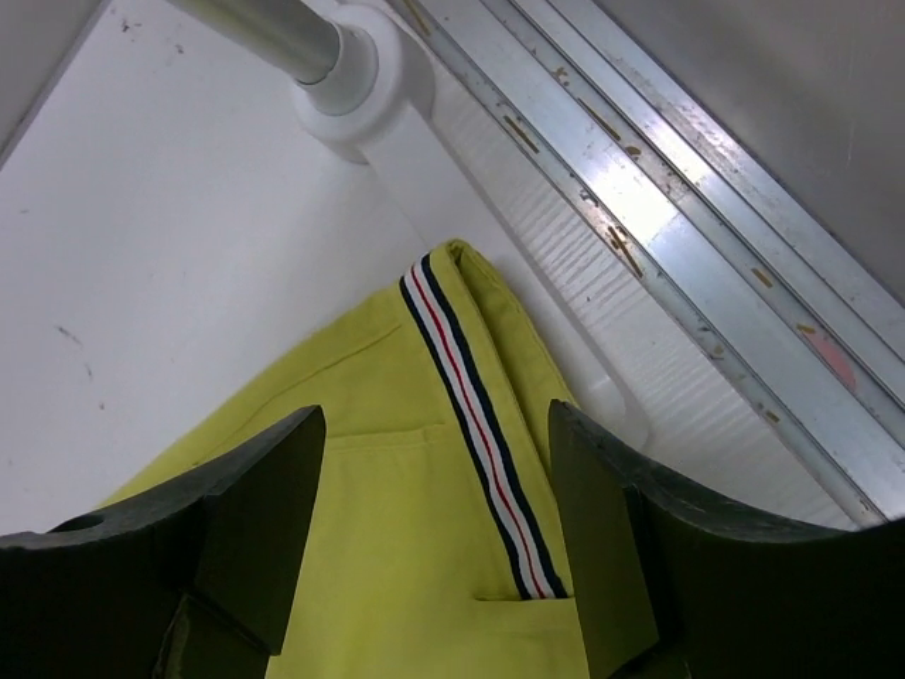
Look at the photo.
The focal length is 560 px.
**Question:** To keep the metal track in view, which half of the photo should you cover, the right or left?
**Answer:** left

**Question:** If the next step is backing off from the metal track, which way, left or right in the camera image, should the gripper head?
**Answer:** left

